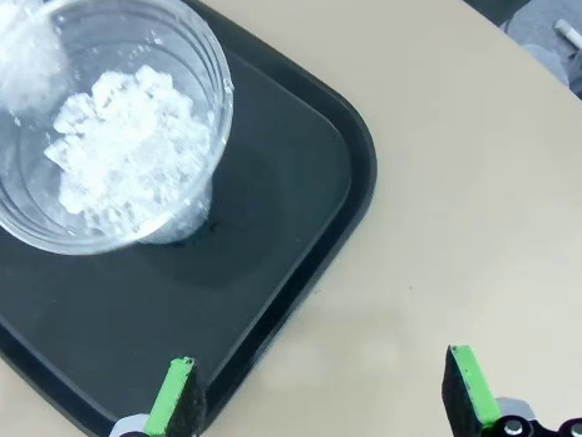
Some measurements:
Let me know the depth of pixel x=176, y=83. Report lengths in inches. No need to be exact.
7

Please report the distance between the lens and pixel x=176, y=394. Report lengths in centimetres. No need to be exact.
12

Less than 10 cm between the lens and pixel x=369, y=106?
nope

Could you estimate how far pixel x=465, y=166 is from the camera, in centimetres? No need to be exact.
29

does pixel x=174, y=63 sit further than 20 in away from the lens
nope

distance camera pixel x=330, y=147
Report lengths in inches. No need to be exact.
11

